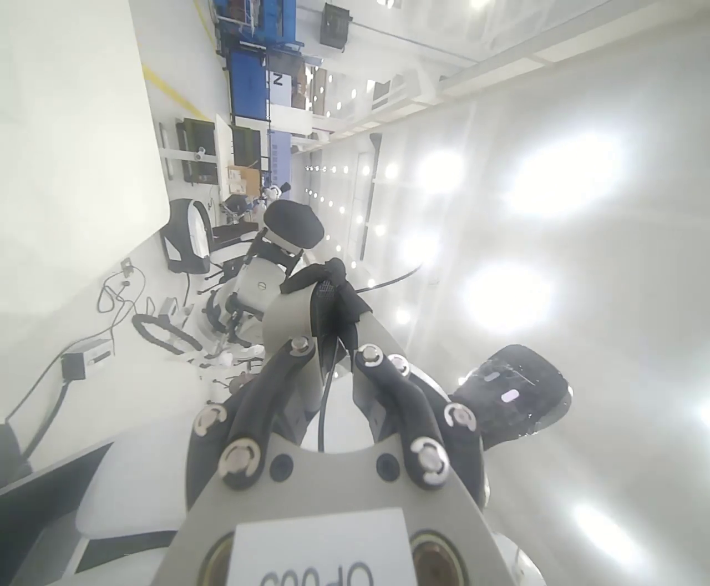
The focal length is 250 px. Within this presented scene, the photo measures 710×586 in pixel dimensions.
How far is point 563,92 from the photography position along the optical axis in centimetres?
295.9

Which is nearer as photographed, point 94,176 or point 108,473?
point 108,473

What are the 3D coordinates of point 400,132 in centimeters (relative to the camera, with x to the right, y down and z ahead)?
(125.0, -333.7, 521.9)

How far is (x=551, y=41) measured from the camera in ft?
9.235

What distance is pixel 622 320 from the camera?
2638mm

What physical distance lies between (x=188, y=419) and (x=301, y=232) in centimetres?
42.9

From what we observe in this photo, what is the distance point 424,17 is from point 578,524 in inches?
294.78

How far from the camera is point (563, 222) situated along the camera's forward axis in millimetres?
3016

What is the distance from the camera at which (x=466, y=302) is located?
4170 millimetres

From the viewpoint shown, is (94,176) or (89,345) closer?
(94,176)

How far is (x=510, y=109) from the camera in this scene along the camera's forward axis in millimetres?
3476

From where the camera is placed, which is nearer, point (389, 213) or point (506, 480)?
point (506, 480)

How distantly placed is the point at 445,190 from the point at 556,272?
2.214 meters

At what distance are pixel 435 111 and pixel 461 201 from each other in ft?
5.972

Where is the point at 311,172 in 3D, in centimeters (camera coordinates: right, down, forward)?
(-87.9, -347.8, 723.2)

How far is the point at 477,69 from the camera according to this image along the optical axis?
3.620 metres

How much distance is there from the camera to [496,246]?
12.200ft

